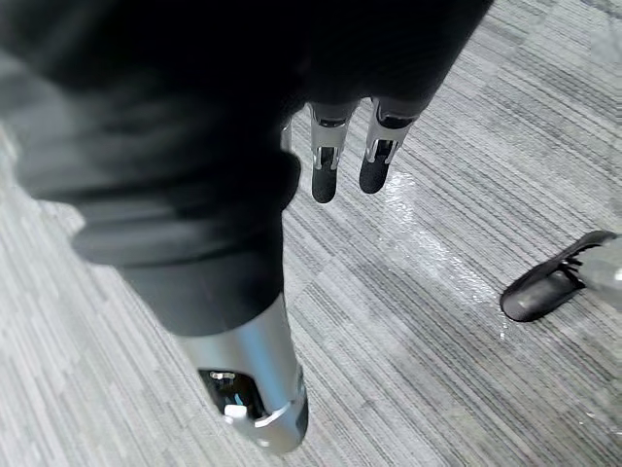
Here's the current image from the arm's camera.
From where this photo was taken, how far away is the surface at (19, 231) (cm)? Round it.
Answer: 122 cm
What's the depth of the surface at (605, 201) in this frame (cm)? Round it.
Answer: 47 cm
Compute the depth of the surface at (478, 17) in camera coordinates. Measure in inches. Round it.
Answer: 3 in
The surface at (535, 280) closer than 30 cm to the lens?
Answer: no
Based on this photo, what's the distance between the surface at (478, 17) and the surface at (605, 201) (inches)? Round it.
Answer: 23 in
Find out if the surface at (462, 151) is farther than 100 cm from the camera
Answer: no
